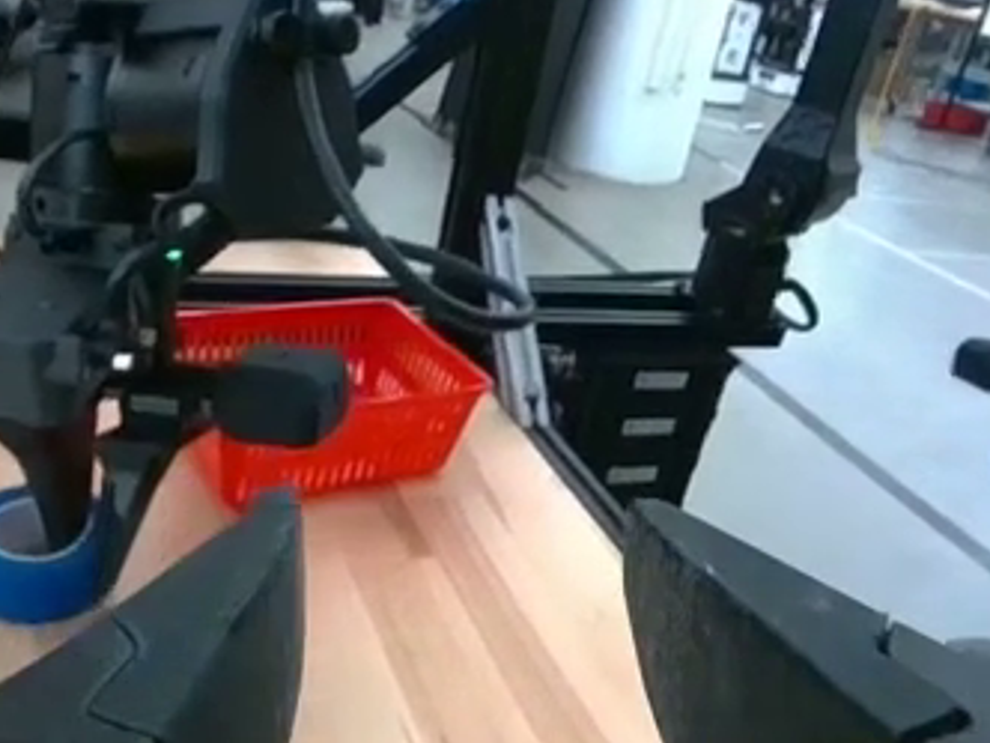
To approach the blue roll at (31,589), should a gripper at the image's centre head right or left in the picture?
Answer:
left
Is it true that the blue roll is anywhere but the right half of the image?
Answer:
yes
